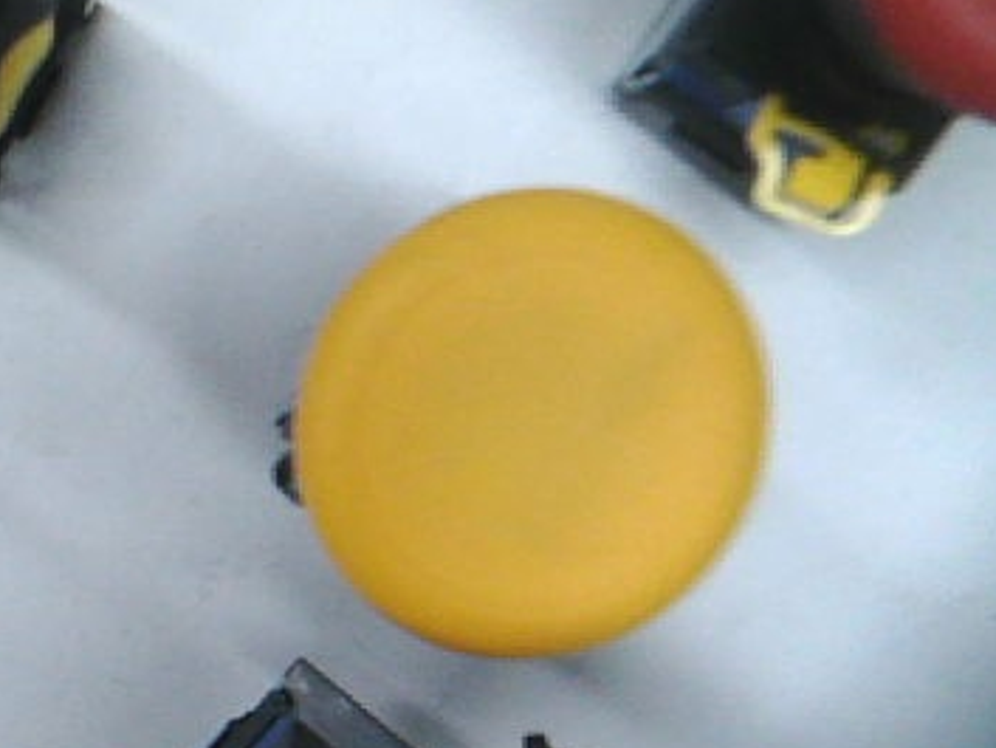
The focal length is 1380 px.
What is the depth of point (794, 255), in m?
0.182
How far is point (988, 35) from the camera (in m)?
0.105
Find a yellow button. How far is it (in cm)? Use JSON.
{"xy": [529, 410], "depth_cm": 11.1}
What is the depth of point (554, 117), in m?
0.178
